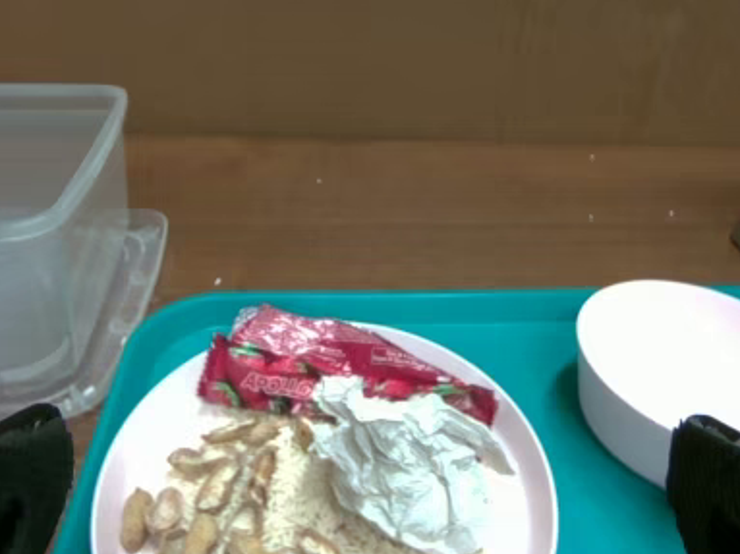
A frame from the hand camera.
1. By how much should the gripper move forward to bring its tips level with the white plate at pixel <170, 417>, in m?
About 0.151 m, forward only.
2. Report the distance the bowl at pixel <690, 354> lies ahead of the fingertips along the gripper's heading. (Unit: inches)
About 8.0 in.
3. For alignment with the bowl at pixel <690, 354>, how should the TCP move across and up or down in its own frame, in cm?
Aligning the claw with the bowl at pixel <690, 354> in the end effector's frame takes 17.3 cm to the right and 14.5 cm down.
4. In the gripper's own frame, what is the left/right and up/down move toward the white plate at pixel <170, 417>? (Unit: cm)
It's 9.5 cm to the left and 14.1 cm down.
